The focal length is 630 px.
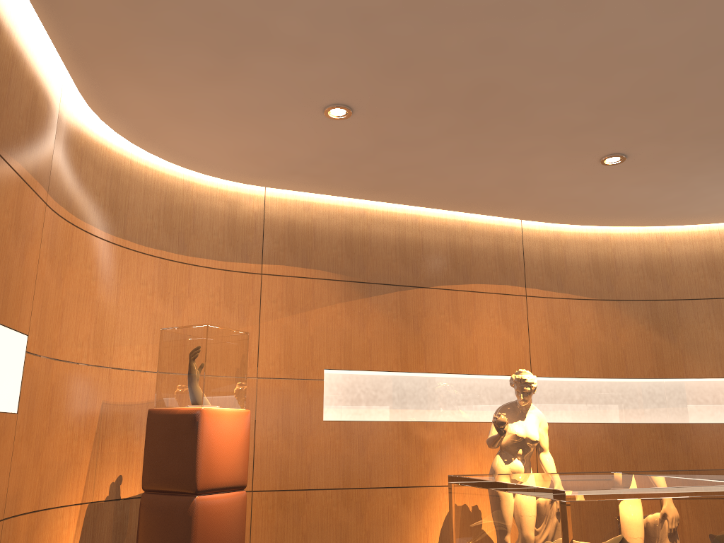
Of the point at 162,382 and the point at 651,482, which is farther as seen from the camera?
the point at 162,382

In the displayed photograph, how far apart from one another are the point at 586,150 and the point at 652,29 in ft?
4.56

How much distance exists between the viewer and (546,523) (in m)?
1.51

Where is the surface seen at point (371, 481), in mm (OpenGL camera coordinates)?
(76, -1661, -4967)

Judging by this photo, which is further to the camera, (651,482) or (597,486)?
(651,482)

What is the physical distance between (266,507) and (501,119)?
3.23 metres

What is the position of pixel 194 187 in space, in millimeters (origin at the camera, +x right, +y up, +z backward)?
(-1316, 659, -4933)

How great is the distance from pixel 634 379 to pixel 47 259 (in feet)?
16.5

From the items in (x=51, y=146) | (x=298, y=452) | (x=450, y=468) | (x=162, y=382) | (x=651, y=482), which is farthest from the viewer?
(x=450, y=468)

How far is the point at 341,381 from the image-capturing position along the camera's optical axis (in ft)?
16.7

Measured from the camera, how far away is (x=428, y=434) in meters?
5.22

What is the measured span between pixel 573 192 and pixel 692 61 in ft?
6.27

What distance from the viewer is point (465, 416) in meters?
5.37

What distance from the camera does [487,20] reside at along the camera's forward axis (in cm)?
307

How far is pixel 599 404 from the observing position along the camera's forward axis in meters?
5.77

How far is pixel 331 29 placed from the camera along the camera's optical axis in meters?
3.14

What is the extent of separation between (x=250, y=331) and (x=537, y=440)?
7.73ft

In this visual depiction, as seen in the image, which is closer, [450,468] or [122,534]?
[122,534]

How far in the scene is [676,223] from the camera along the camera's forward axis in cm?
603

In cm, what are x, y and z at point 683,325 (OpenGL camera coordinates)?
(305, -51, -594)

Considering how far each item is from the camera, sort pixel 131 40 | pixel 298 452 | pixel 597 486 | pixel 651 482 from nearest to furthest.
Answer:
pixel 597 486 → pixel 651 482 → pixel 131 40 → pixel 298 452

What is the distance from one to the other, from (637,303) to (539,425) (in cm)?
195

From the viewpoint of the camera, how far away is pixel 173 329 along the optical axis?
396 cm
